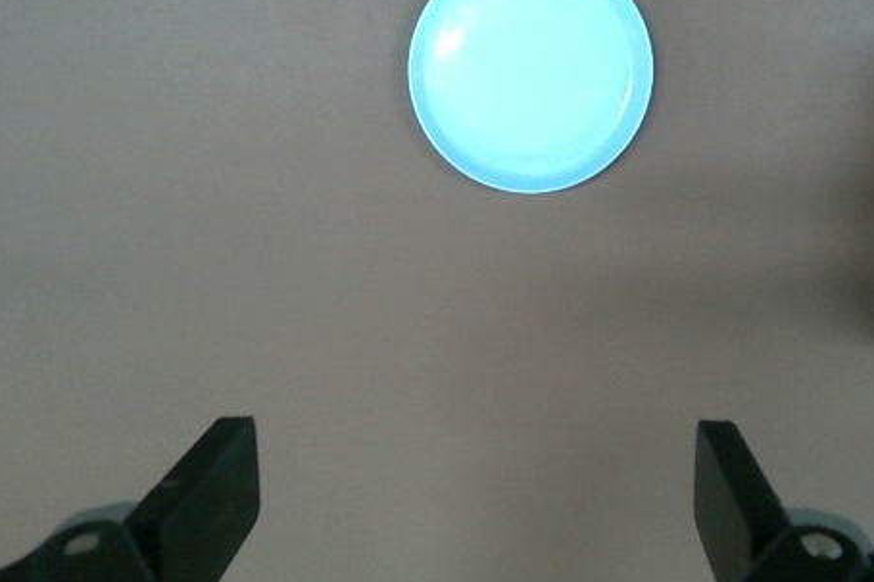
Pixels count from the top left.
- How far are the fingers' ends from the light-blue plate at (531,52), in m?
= 0.442
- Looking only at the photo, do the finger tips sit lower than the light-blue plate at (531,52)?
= yes
